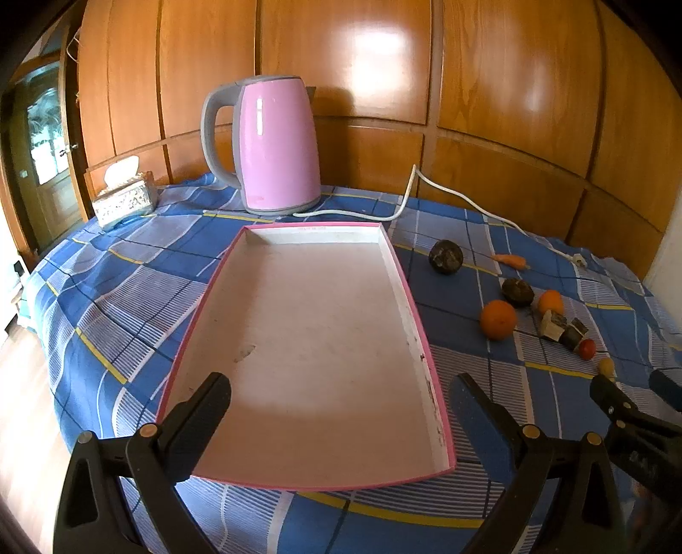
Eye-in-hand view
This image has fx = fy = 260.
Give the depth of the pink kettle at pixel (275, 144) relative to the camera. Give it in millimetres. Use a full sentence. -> The pink kettle at pixel (275, 144) appears at a camera distance of 340 mm.
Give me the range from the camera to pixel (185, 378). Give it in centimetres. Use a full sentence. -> Along the camera's viewing axis, pixel (185, 378) is 17.1 cm out.
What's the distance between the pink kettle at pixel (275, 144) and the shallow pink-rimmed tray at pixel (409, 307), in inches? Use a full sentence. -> Taking depth into account, the pink kettle at pixel (275, 144) and the shallow pink-rimmed tray at pixel (409, 307) are 12.3 in apart.
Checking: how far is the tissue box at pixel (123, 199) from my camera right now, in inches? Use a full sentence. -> The z-distance from the camera to the tissue box at pixel (123, 199) is 17.4 in.
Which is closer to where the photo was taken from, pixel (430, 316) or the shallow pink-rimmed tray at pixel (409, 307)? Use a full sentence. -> Of pixel (430, 316) and the shallow pink-rimmed tray at pixel (409, 307), the lower depth value goes to the shallow pink-rimmed tray at pixel (409, 307).
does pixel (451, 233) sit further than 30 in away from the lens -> no
